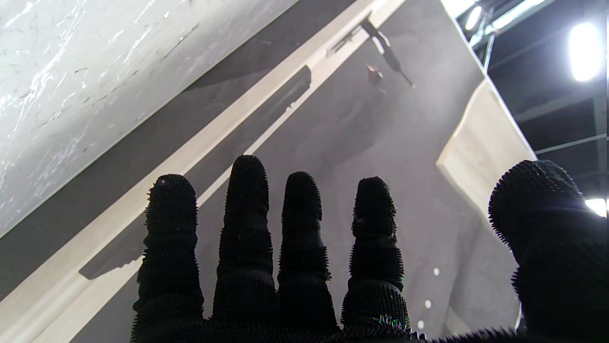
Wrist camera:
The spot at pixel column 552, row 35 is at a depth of 263 cm.
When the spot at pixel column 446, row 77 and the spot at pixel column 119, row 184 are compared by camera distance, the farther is the spot at pixel column 446, row 77.
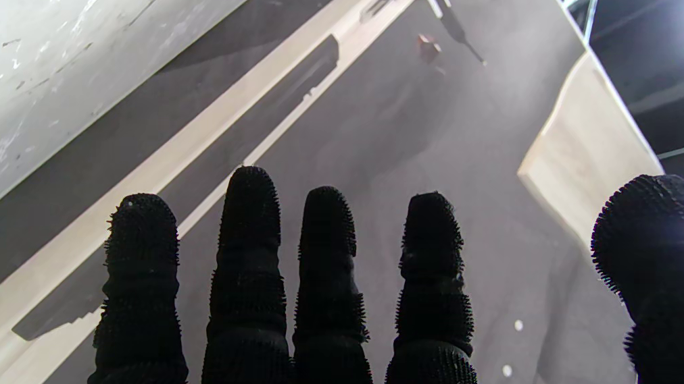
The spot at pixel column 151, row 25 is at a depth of 38 cm.
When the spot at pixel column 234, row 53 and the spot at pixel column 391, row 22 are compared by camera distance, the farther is the spot at pixel column 391, row 22.
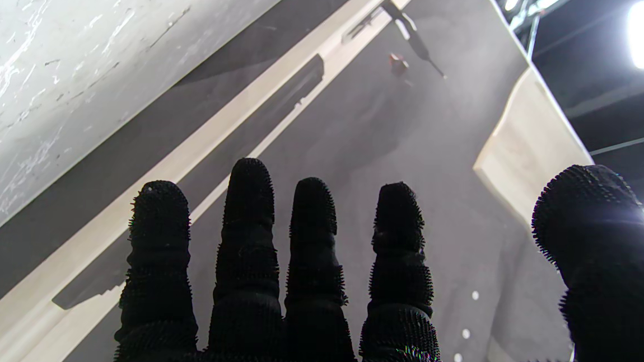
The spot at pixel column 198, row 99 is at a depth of 51 cm.
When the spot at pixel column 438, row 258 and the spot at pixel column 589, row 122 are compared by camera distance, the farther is the spot at pixel column 589, row 122.
